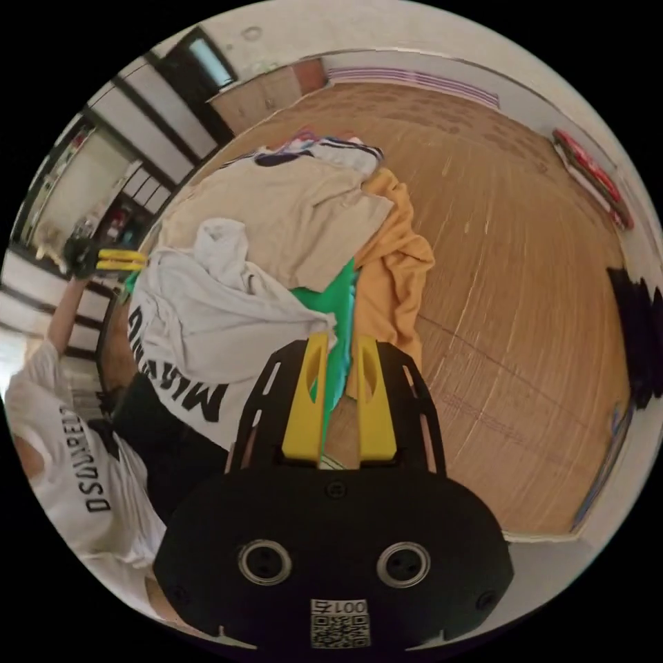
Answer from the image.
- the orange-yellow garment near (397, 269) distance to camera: 11.0 in
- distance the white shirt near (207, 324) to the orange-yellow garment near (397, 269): 12.9 in
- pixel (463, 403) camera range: 10.5 in
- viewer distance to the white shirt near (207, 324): 11.6 in
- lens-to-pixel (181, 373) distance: 11.3 in
